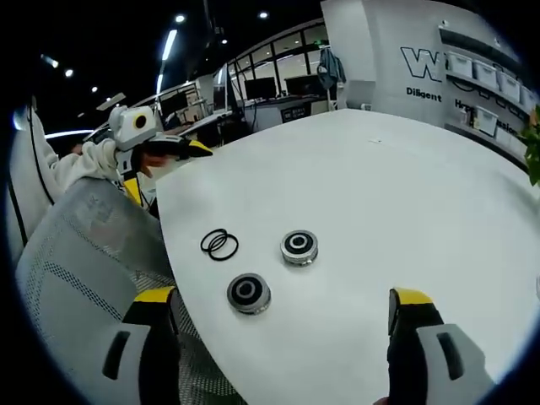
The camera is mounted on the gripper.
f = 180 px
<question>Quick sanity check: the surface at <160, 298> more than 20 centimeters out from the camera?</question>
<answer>No</answer>
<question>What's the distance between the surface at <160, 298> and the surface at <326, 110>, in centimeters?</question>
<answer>273.4</answer>
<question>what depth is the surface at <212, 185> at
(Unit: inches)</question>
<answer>15.1</answer>
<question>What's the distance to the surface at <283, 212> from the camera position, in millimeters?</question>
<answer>266</answer>
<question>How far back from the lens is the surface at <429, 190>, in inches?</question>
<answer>9.5</answer>
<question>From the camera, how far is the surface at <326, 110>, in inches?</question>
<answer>88.8</answer>
